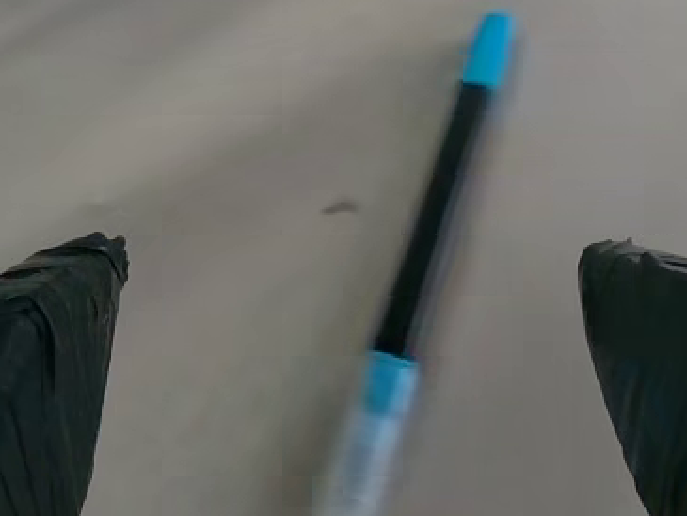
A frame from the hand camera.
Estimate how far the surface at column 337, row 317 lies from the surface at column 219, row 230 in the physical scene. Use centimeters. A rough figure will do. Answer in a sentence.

The distance separating the surface at column 219, row 230 and the surface at column 337, row 317 is roughly 4 centimeters.

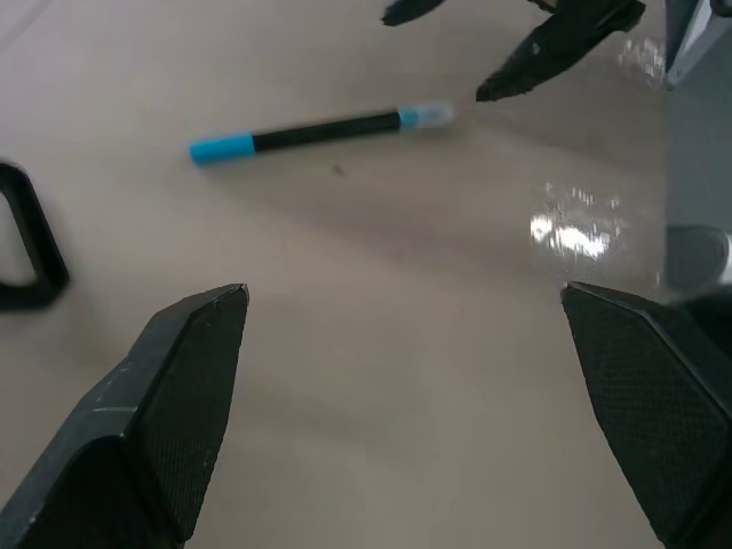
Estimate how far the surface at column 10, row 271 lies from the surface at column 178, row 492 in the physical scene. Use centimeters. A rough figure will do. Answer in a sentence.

The distance separating the surface at column 178, row 492 and the surface at column 10, row 271 is roughly 18 centimeters.

